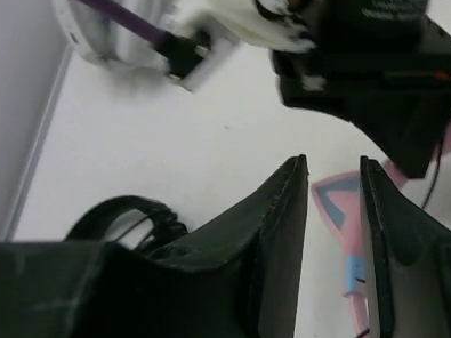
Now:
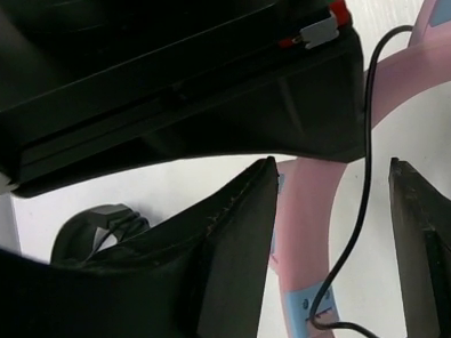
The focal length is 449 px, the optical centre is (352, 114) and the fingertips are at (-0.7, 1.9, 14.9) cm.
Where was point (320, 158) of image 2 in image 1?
[396, 164]
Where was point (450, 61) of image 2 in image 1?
out of view
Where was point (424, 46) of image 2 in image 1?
out of view
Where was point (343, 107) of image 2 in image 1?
[432, 131]
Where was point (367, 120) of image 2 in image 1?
[439, 150]
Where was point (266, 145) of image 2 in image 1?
[380, 138]
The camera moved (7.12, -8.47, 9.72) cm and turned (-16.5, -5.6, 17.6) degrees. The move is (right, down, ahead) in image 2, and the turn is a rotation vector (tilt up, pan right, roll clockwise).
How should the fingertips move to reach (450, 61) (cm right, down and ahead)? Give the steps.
Match in image 1: out of view, so can't triangulate
Depth by eye ≈ 15.7 cm
Right of the camera = (x − centre x) × depth ÷ focal length = (450 − 352) × 15.7 ÷ 449 = 3.4 cm
Down from the camera = (y − centre y) × depth ÷ focal length = (61 − 114) × 15.7 ÷ 449 = -1.9 cm
Offset = (right, down, depth) − fingertips = (3.4, -1.9, 15.7) − (-0.7, 1.9, 14.9) = (4.1, -3.8, 0.8) cm
If I closed now, would that point be between the fingertips? no
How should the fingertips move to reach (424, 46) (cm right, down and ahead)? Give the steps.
Match in image 1: out of view, so can't triangulate
Depth by eye ≈ 16.4 cm
Right of the camera = (x − centre x) × depth ÷ focal length = (424 − 352) × 16.4 ÷ 449 = 2.6 cm
Down from the camera = (y − centre y) × depth ÷ focal length = (46 − 114) × 16.4 ÷ 449 = -2.5 cm
Offset = (right, down, depth) − fingertips = (2.6, -2.5, 16.4) − (-0.7, 1.9, 14.9) = (3.3, -4.4, 1.5) cm
If I closed now, would that point be between the fingertips? no
